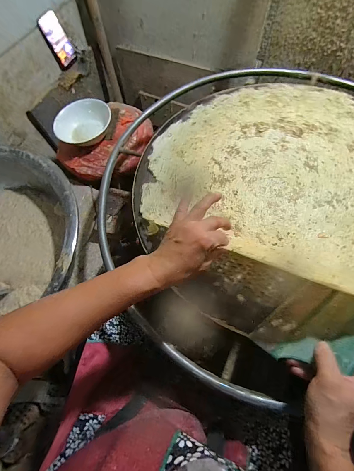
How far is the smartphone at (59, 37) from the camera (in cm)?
87.6
